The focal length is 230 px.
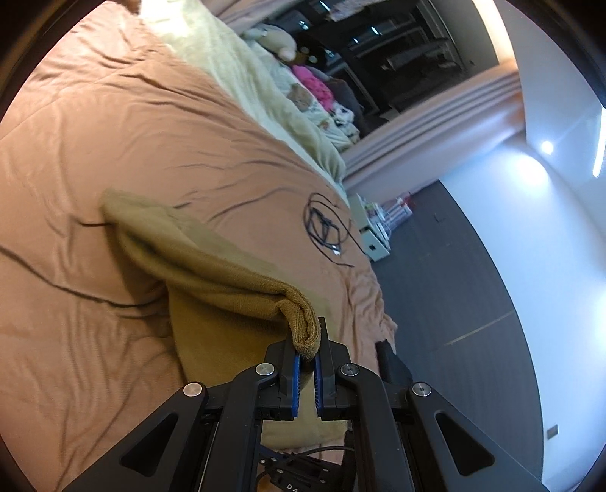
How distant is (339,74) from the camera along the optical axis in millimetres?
1764

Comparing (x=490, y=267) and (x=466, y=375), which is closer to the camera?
(x=466, y=375)

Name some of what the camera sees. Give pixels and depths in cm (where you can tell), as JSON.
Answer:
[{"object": "coiled black cable", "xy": [324, 227]}, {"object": "olive-tan cloth", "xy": [212, 273]}, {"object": "pale blanket", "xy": [258, 80], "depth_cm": 78.2}, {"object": "brown bedspread", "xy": [95, 151]}]

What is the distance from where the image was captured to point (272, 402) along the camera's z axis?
6.2 cm

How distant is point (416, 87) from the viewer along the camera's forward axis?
1401 millimetres

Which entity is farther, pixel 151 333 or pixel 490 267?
pixel 490 267

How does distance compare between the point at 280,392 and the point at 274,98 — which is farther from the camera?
the point at 274,98

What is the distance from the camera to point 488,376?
1014mm

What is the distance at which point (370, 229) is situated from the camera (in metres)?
1.632

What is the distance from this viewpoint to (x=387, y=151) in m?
1.532

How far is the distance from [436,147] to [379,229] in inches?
33.22

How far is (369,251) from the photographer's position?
1810mm

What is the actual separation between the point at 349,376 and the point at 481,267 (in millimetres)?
1790

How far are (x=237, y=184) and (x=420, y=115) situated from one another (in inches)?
58.32

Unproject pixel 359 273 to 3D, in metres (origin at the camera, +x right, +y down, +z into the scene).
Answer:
(0.217, 0.050, 0.889)

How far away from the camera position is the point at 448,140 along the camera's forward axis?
141.1 centimetres

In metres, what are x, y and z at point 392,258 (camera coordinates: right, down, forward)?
(0.743, -0.018, 1.866)

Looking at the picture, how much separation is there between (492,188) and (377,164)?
106.1 centimetres
